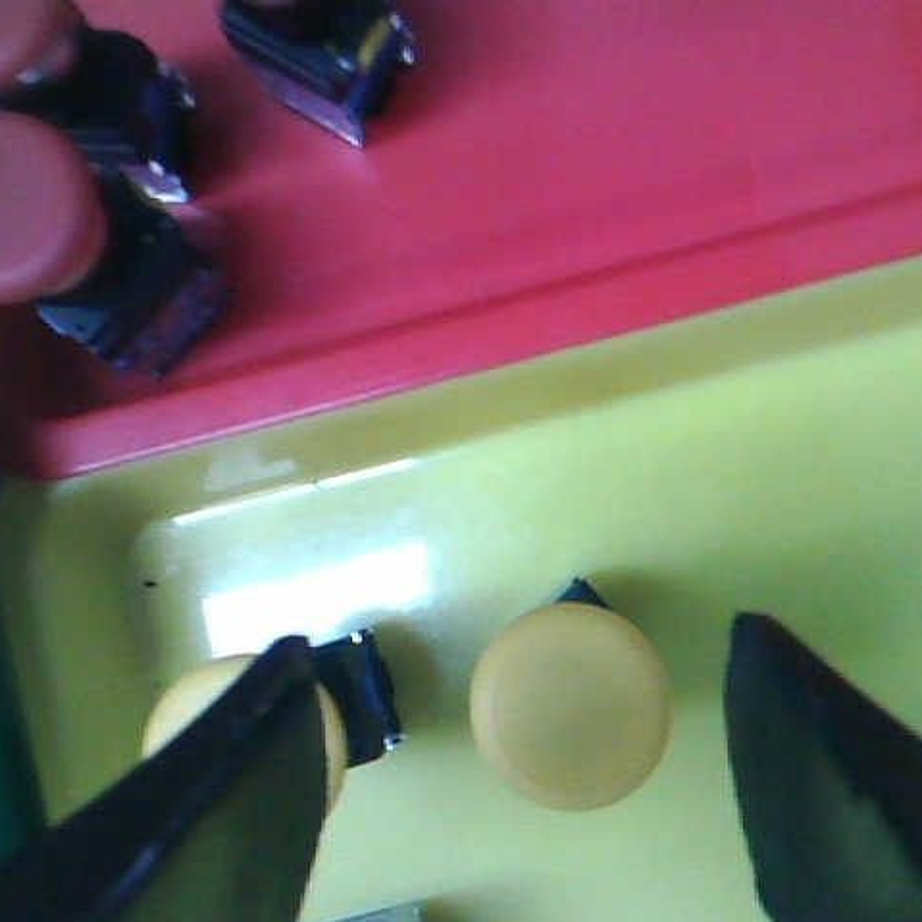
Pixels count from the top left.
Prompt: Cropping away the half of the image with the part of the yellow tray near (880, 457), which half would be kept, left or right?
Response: left

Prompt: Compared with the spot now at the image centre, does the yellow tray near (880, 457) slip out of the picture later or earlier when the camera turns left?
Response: earlier

